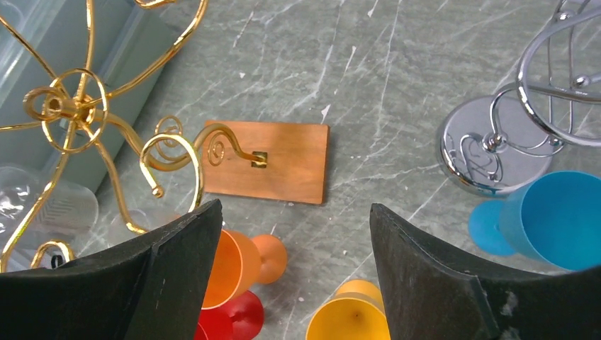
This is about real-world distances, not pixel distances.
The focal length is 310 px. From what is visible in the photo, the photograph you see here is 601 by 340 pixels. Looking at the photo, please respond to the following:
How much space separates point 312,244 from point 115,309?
0.41 metres

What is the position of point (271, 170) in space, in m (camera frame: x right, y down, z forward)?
(-0.055, 0.003, 0.491)

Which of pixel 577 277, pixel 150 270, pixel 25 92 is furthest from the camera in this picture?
pixel 25 92

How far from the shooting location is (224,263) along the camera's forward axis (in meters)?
0.34

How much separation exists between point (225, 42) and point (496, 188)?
20.71 inches

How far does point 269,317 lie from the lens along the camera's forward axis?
45.9 centimetres

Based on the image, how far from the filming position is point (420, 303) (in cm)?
8.2

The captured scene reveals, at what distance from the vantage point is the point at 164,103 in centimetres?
59.6

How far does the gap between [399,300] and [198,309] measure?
7.6 centimetres

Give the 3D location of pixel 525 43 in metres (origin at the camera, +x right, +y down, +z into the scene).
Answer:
(0.331, -0.189, 0.459)

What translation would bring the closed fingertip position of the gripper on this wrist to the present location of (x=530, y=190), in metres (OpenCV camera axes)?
(0.217, 0.002, 0.137)

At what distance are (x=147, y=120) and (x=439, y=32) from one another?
55.1 centimetres

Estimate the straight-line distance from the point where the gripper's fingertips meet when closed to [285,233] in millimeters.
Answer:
344

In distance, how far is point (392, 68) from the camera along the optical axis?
1.642 feet

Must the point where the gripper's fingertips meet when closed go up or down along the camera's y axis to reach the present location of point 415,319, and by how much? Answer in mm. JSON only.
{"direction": "down", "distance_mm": 23}

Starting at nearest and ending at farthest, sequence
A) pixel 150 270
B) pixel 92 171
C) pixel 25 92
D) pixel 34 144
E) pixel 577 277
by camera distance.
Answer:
pixel 577 277 < pixel 150 270 < pixel 25 92 < pixel 34 144 < pixel 92 171

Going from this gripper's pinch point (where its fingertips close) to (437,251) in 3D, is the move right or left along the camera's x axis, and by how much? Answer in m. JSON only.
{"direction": "right", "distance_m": 0.042}

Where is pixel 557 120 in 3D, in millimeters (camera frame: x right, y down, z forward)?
(352, -68, 426)

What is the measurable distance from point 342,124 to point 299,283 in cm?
25.7

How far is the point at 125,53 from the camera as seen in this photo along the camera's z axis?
1.676 ft

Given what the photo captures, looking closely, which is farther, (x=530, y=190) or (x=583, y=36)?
(x=583, y=36)

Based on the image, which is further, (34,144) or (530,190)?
(34,144)

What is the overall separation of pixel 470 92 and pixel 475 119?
2.12 inches

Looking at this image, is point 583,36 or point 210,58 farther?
point 210,58

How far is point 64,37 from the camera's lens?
17.44 inches

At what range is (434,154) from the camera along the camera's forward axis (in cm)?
45.5

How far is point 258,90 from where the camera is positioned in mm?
551
